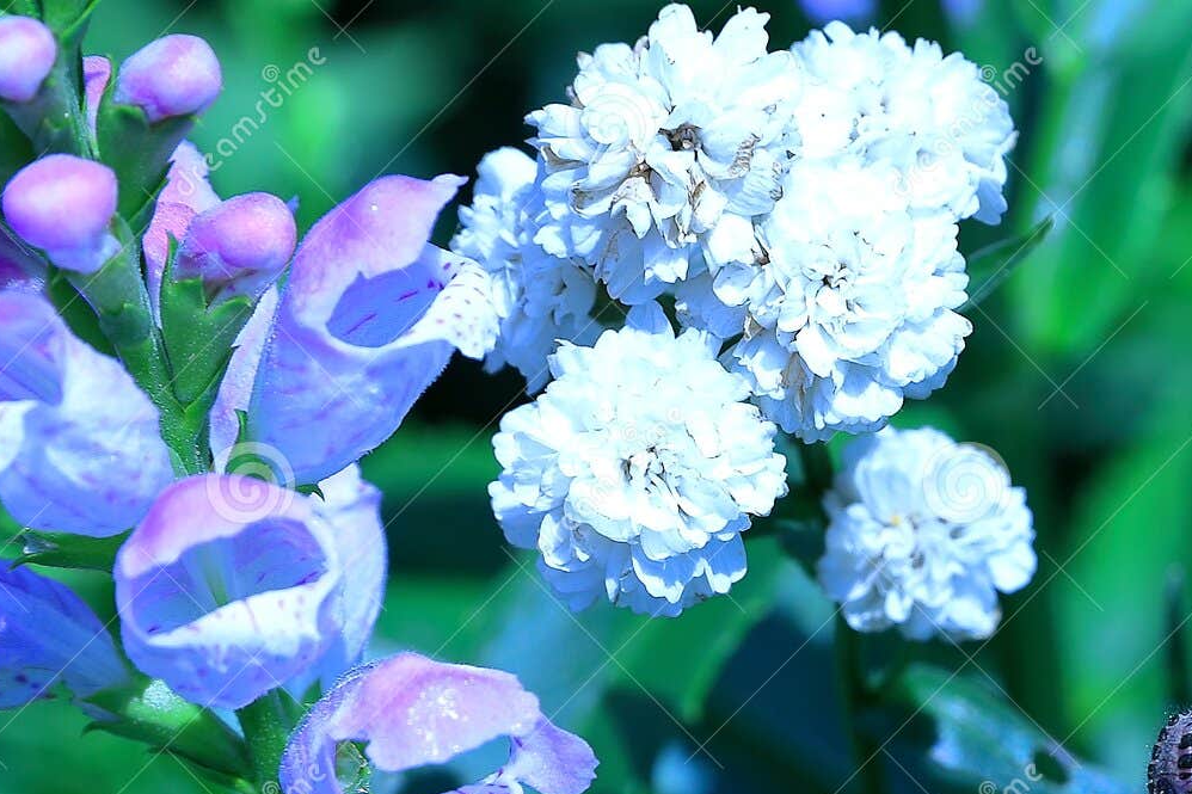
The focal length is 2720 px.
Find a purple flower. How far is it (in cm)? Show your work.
Pixel: (429, 737)
Opposite edges: (280, 767), (589, 748)
Span in pixels = √((589 - 280)² + (767 - 748)²) = 310 px
Real span ≈ 1.6 cm
Depth = focal length × real span / span in pixels = 2720 × 1.6 / 310 = 14.0 cm
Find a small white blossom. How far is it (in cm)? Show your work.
Pixel: (637, 469)
Opposite edges: (610, 598), (668, 324)
Span in pixels = √((668 - 610)² + (598 - 324)²) = 280 px
Real span ≈ 1.5 cm
Depth = focal length × real span / span in pixels = 2720 × 1.5 / 280 = 14.6 cm
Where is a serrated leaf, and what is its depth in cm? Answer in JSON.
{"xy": [1019, 757], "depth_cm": 17.6}
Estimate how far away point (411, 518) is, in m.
0.261
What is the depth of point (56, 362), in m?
0.136
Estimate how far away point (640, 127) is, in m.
0.149
